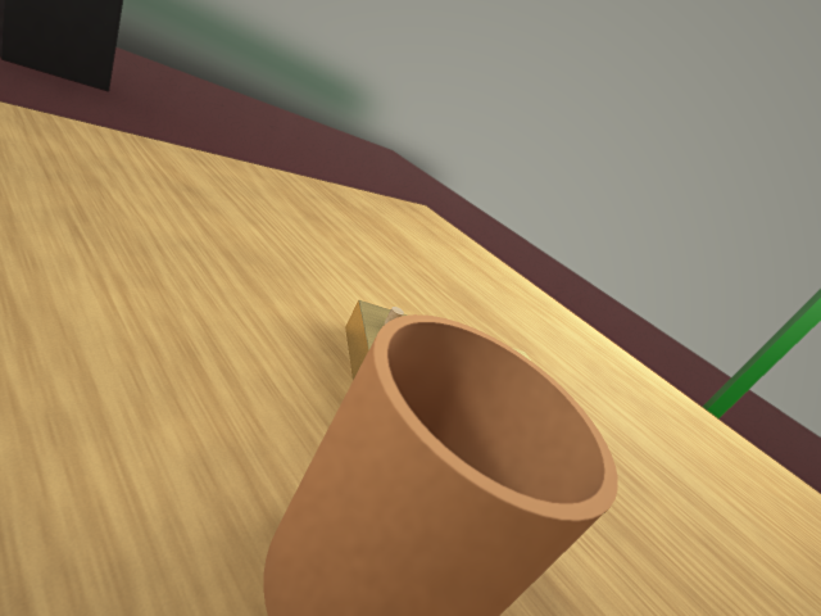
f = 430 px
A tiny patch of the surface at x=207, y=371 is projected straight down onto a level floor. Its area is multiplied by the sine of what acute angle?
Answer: 90 deg.
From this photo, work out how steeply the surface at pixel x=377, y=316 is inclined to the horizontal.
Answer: 1 deg.
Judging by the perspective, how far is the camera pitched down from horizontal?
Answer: 24 deg.
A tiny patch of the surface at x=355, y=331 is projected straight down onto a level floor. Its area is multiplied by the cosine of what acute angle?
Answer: 90 deg.
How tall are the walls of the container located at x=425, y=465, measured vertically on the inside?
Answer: 0.085m.
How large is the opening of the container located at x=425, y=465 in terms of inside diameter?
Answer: 0.064m.
